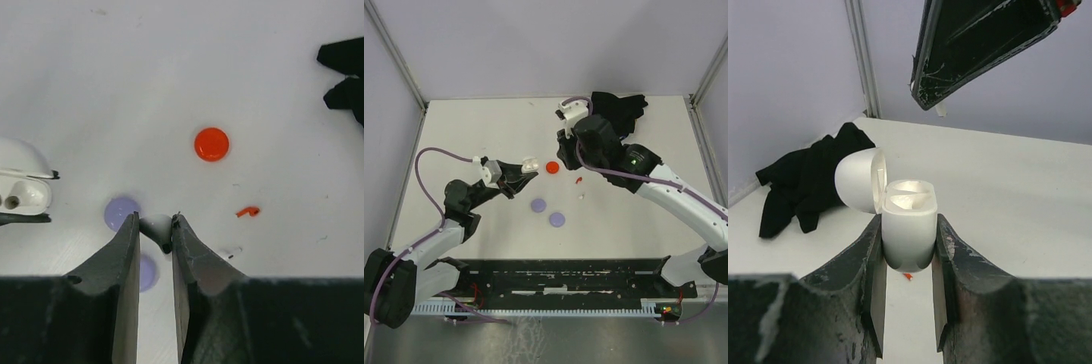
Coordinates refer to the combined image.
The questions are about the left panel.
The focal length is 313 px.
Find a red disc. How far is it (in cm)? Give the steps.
Position in the image: (211, 144)
Edges: (194, 144), (229, 144)
Size in pixels = 229 − 194 = 35 px
Real size ≈ 4.8 cm
Distance from the camera = focal length × real size ÷ size in pixels = 313 × 4.8 ÷ 35 = 42.9 cm
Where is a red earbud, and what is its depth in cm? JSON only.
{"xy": [249, 210], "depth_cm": 43.0}
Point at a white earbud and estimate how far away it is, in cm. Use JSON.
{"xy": [229, 252], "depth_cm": 42.7}
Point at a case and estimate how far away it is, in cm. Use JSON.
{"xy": [1, 192], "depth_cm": 16.4}
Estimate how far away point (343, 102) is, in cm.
43.4
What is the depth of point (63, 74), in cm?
49.1
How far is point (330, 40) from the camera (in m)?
0.47
